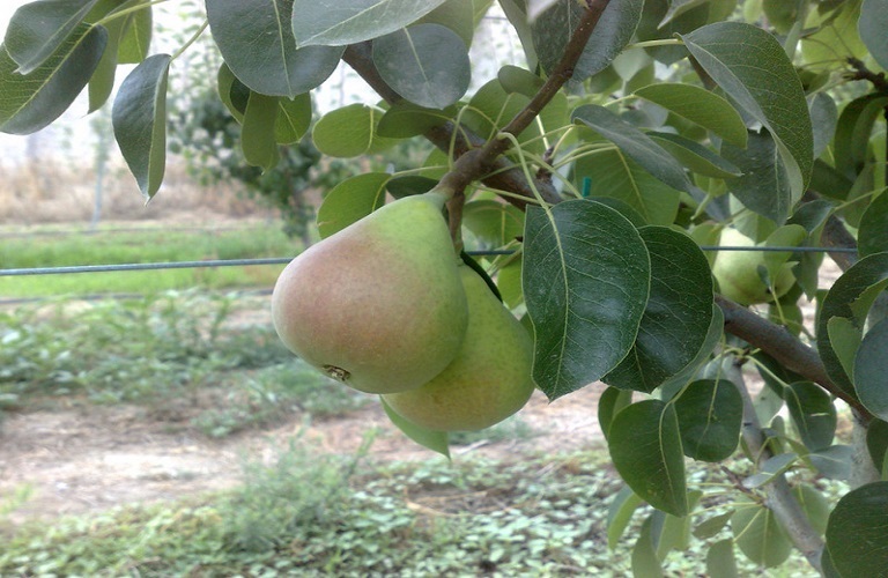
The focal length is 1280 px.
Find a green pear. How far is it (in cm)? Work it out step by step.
Location: (376, 298)
Edge pixels: (304, 358), (450, 238)
Apparent size = sqrt((450 - 304)**2 + (358 - 238)**2) = 189 px
True size ~ 7.3 cm
Depth = focal length * true size / apparent size = 1280 * 7.3 / 189 = 49.4 cm
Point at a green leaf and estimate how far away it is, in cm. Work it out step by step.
Location: (583, 290)
Edge pixels: (574, 390), (585, 200)
Apparent size = sqrt((585 - 574)**2 + (390 - 200)**2) = 190 px
True size ~ 7.2 cm
Depth = focal length * true size / apparent size = 1280 * 7.2 / 190 = 48.5 cm
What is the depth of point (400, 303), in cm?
48.8
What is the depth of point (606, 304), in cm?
48.3
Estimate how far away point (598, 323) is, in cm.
48.1
